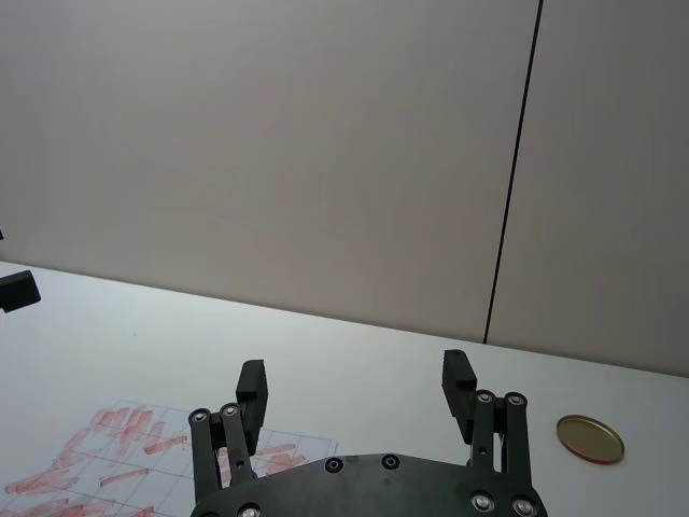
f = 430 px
The depth of pixel (159, 162) is 674 mm.
From the lens, pixel (626, 374) is about 574 mm away.
Checking pixel (366, 413) against pixel (86, 238), the farther from the camera turns out to be pixel (86, 238).
Pixel (595, 203) lies at roughly 521 mm from the camera.
Looking through the camera, pixel (395, 377) is about 561 mm away.
Pixel (652, 30) sits 443 mm from the camera.
